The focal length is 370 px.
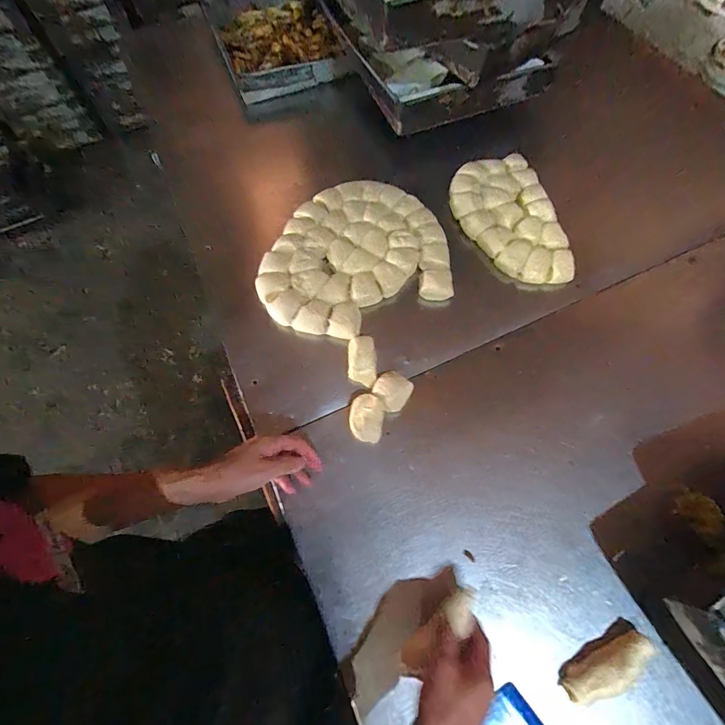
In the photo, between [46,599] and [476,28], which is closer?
[46,599]

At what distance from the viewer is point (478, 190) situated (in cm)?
68.1

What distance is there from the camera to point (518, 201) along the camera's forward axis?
2.200ft

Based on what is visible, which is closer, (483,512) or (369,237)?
(483,512)

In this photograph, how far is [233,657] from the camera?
494 millimetres

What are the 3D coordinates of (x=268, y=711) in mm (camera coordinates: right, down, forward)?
(-117, 435, 461)

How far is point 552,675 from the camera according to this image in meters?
0.43

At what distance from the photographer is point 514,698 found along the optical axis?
413mm

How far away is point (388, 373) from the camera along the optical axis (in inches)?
22.23

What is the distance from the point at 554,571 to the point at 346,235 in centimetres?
59.1

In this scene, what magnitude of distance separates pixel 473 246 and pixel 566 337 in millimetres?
231

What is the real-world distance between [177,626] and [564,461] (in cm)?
57.5

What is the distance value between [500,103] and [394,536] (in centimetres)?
82.5

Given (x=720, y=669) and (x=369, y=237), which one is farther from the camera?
(x=369, y=237)

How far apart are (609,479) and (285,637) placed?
1.619 ft

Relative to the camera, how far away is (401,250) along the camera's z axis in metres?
0.63

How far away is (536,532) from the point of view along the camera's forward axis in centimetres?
48.5

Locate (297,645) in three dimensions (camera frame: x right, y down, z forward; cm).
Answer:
(-9.0, 38.7, 50.6)

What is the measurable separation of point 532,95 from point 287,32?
1.963 ft

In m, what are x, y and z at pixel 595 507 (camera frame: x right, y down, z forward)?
(0.312, 0.195, 0.495)

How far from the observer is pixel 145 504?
0.41 m

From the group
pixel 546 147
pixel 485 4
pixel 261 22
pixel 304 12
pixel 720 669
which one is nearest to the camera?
pixel 720 669

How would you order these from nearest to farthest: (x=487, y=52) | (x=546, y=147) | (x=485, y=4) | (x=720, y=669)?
(x=720, y=669)
(x=485, y=4)
(x=487, y=52)
(x=546, y=147)
